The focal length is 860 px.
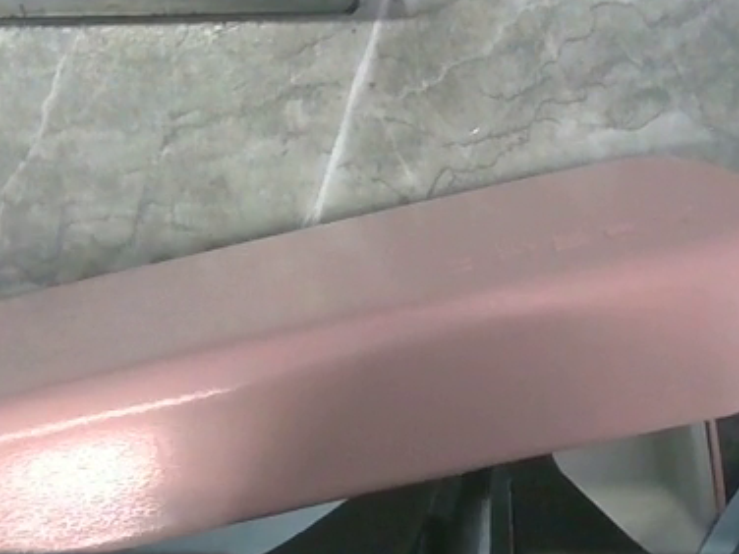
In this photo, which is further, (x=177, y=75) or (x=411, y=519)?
(x=177, y=75)

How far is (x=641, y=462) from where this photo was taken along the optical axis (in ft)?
0.50

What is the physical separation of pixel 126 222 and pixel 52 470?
8.3 cm

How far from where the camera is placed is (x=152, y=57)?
0.15 metres

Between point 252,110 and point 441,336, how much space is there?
0.283 ft

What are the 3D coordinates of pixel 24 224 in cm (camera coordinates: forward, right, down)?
(15.7, -5.7, -0.9)

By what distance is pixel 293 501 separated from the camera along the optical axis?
0.08 m

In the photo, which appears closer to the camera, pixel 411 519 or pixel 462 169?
pixel 411 519

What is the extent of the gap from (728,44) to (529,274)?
8.8 centimetres

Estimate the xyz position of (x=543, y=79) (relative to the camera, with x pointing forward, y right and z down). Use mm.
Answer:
(142, 30, -33)

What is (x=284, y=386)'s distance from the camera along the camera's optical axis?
75mm

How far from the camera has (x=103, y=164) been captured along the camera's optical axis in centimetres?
15.3

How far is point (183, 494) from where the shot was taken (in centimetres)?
7.7

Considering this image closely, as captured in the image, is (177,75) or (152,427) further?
(177,75)

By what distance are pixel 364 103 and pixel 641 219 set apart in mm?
71

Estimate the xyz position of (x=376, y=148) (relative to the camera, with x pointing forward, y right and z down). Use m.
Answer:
(0.148, 0.002, -0.022)

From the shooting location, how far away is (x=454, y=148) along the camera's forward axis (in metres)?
0.15

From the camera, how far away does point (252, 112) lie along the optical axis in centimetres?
14.9

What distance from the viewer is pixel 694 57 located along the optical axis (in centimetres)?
13.9

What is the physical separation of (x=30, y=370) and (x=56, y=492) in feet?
0.05
